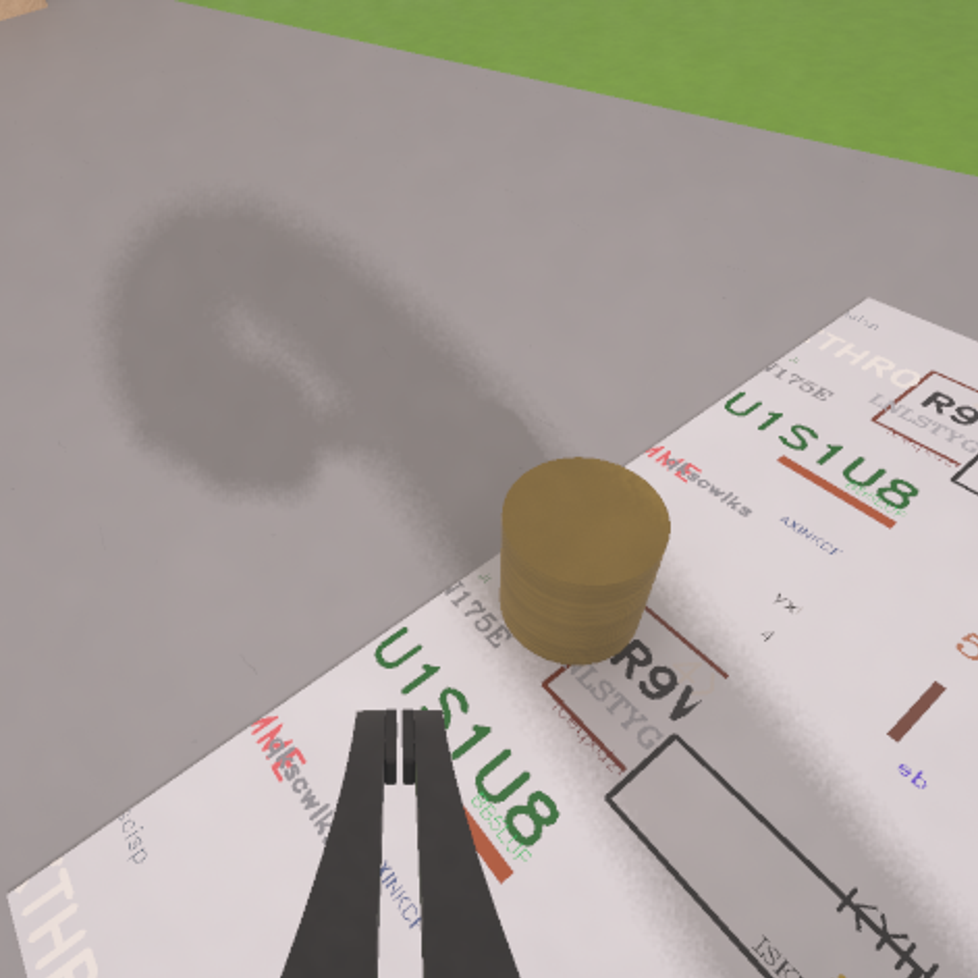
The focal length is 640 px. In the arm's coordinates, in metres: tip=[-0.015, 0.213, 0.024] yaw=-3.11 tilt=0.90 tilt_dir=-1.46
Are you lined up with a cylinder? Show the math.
Cylinder: pixel (580, 557)
Spot straight below the gripper: (430, 833)
Gap right in the picture ≈ 0.047 m
Gap up in the picture ≈ 0.058 m
Picture right, in the arm's axes = (cos(yaw), sin(yaw)) = (cos(-3.11), sin(-3.11)) = (-1.000, -0.032)
Picture up, in the arm's axes = (-sin(yaw), cos(yaw)) = (0.032, -1.000)
Move = gap right × picture right + gap up × picture up = 0.047 × (-1.000, -0.032) + 0.058 × (0.032, -1.000) = (-0.045, -0.060) m
Target = tip + move = (-0.015, 0.213) + (-0.045, -0.060) = (-0.060, 0.153) m
Length of the move = √((-0.045)² + (-0.060)²) = 0.075 m
Lined up (within 0.02 m)? 0.075 ≥ 0.02, so no
